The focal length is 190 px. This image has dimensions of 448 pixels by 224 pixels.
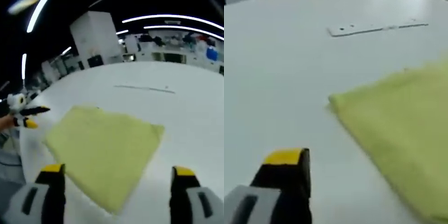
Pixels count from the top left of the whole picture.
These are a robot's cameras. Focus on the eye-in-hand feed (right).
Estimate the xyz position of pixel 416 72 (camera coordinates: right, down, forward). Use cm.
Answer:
(13.4, -6.5, 28.9)

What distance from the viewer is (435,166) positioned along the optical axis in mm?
174

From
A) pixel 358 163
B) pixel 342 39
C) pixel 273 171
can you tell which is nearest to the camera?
pixel 273 171

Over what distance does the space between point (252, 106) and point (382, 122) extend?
0.184m

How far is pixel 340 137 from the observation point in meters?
0.217

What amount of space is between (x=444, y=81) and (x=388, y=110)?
0.122 m

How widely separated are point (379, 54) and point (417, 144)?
20.9 centimetres

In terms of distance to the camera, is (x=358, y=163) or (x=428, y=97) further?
(x=428, y=97)

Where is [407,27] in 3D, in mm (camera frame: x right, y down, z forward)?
(186, -230, 450)

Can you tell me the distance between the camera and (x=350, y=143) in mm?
211

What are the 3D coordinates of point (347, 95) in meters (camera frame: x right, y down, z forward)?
(0.016, -0.022, 0.262)

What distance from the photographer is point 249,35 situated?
440mm

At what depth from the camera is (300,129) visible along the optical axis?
9.03 inches

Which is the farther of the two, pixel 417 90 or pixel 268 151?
pixel 417 90

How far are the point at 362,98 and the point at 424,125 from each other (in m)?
0.089

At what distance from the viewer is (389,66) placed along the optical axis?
12.26 inches

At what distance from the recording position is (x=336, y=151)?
0.672ft

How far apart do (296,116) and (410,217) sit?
173 millimetres

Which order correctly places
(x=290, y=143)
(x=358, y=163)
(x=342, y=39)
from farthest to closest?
(x=342, y=39) > (x=290, y=143) > (x=358, y=163)

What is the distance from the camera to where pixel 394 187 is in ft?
0.554

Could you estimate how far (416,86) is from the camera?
26.3 cm

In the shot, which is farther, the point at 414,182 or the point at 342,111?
the point at 342,111

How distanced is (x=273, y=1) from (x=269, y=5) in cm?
6.9
